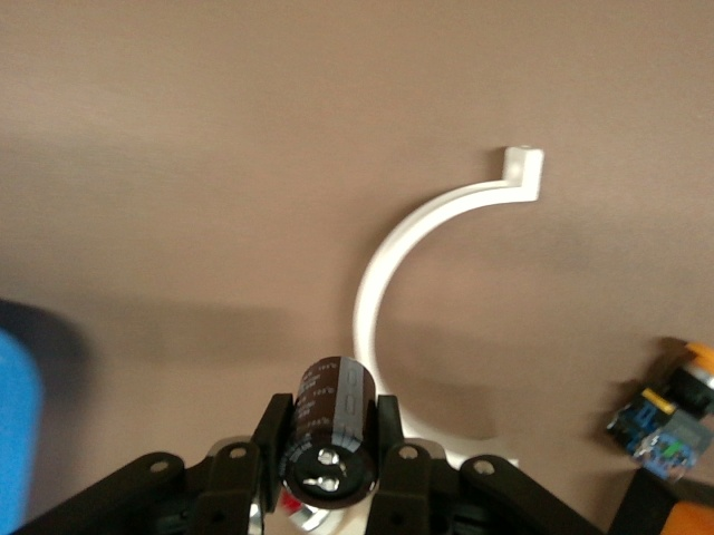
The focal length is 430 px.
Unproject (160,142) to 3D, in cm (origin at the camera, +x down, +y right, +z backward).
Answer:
(-6.6, -10.2, -21.9)

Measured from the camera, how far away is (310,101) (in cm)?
22.0

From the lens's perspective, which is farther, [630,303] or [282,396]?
[630,303]

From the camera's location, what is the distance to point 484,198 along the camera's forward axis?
21.2 centimetres

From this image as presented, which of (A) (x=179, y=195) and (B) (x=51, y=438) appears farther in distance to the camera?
(B) (x=51, y=438)

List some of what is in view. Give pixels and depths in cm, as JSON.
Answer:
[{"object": "capacitor", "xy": [330, 429], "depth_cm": 12.5}]

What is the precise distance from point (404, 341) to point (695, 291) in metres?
0.177

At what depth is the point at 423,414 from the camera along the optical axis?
10.24 inches

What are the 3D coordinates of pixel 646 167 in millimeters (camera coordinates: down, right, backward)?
(-58, 159, -239)

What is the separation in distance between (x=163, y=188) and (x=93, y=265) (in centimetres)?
5.7

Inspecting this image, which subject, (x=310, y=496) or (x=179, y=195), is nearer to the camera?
(x=310, y=496)

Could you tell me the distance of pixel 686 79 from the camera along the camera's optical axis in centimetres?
23.1

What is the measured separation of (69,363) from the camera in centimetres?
23.8

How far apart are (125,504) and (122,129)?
0.186m

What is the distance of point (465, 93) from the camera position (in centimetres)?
22.4

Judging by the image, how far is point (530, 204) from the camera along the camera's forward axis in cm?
23.8

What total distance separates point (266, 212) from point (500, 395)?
6.88 inches

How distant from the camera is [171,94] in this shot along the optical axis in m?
0.215
